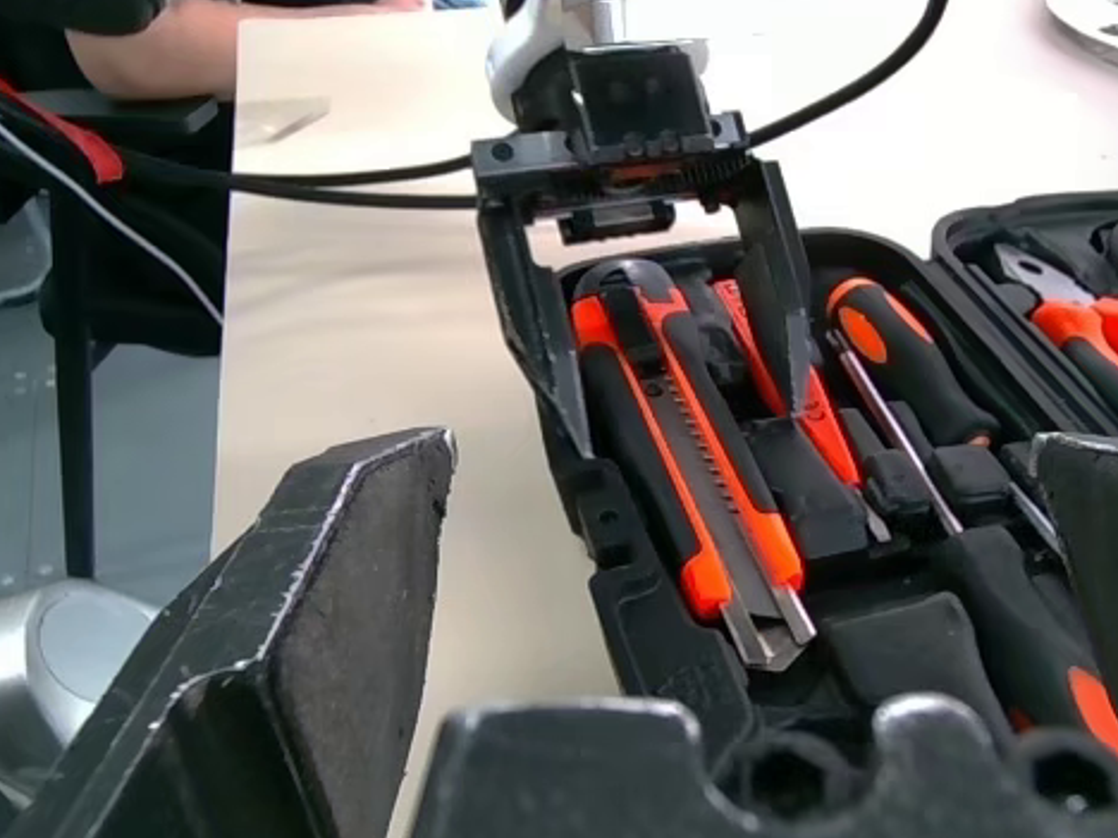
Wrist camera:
gripper opening for the screwdriver at x=672, y=430 ... 3.0 cm
